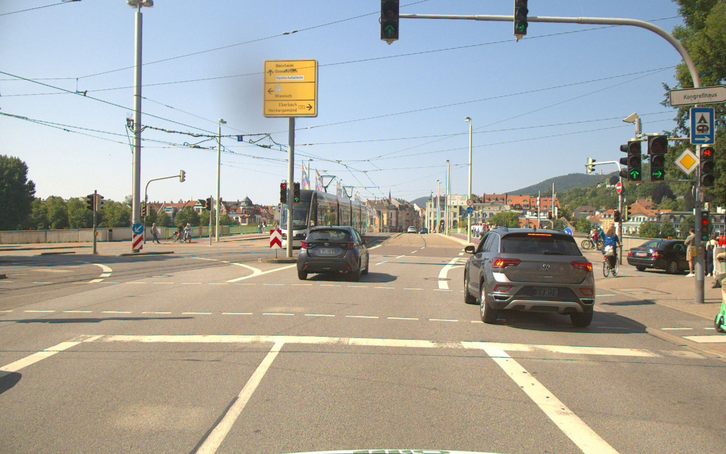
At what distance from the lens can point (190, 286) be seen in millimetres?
14947

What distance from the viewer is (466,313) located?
11032 mm

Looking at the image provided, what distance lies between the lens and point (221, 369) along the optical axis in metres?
6.51

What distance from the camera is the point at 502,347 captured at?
311 inches

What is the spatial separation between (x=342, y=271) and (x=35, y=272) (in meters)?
10.4

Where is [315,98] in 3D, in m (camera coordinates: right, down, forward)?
(-2.27, -4.99, 25.75)

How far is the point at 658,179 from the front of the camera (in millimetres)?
12886

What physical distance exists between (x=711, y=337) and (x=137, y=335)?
843 centimetres

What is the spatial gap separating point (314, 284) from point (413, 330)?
22.7 ft

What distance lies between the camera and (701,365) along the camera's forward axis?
7.25 meters

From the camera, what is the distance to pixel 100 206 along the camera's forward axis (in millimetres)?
32798

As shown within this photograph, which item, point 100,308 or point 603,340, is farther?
point 100,308

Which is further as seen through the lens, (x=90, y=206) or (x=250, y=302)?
(x=90, y=206)

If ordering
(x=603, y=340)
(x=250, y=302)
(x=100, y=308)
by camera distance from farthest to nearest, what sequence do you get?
(x=250, y=302) > (x=100, y=308) > (x=603, y=340)

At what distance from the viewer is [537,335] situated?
29.4 feet

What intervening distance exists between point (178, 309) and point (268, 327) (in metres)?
2.82

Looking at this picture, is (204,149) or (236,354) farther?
(204,149)

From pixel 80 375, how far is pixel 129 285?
943 cm

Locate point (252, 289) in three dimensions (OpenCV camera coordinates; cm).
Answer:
(-275, 148, 1434)

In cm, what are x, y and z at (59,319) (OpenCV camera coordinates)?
(-504, 149, 995)

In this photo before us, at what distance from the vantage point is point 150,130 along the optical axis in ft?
105

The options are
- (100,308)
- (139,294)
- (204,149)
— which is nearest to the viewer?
(100,308)

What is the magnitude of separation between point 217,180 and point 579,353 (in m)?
51.4
